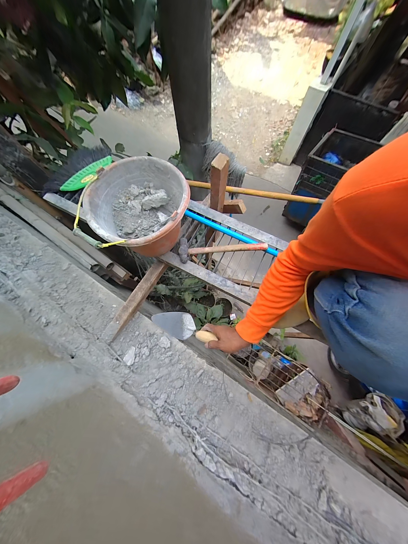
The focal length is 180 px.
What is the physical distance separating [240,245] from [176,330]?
0.373m

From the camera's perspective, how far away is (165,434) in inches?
17.20

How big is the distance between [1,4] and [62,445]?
230.9 centimetres

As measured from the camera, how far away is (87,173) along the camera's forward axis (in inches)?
27.79

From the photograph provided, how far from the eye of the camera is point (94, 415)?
0.350 m

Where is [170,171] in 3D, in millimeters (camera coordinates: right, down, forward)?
(-99, -297, 517)

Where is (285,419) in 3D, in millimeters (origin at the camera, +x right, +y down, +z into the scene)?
(259, 467, 555)

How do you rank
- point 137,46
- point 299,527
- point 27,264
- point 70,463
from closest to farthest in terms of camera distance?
point 70,463 < point 299,527 < point 27,264 < point 137,46

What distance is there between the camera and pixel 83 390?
394 mm

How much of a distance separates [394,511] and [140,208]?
44.34 inches

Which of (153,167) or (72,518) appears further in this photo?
(153,167)

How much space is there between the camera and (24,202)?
102.9cm

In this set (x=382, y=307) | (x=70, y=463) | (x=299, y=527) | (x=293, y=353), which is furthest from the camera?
(x=293, y=353)

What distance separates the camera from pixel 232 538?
303 mm

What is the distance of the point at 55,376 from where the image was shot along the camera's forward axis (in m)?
0.378

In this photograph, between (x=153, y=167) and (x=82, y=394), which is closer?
(x=82, y=394)

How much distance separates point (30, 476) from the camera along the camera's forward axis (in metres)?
0.111

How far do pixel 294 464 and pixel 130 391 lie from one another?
50.8 centimetres

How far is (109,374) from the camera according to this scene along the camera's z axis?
49.8 centimetres

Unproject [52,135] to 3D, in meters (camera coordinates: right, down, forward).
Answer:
(-1.109, -0.999, 1.285)

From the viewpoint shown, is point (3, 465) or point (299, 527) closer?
point (3, 465)

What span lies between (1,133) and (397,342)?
1186 millimetres

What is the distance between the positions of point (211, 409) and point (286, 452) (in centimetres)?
24.1
